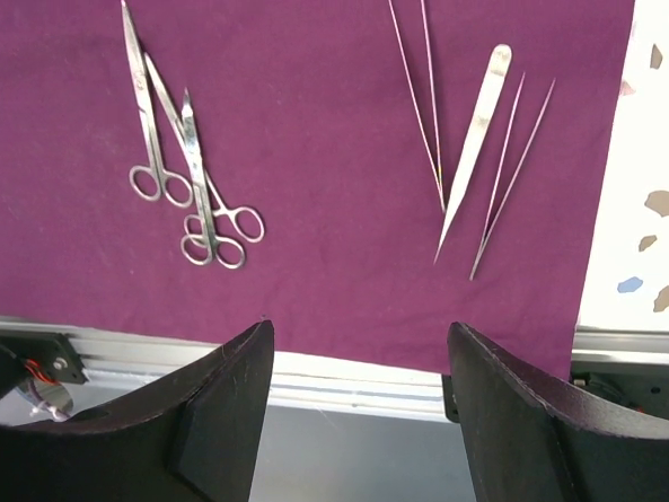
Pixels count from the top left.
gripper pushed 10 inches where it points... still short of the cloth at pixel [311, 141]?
no
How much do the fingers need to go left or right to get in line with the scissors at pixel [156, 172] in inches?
left: 6.0 inches
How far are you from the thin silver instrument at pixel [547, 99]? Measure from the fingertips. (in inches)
6.8 inches
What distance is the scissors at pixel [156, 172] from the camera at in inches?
12.9 inches
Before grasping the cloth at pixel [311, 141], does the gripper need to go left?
yes
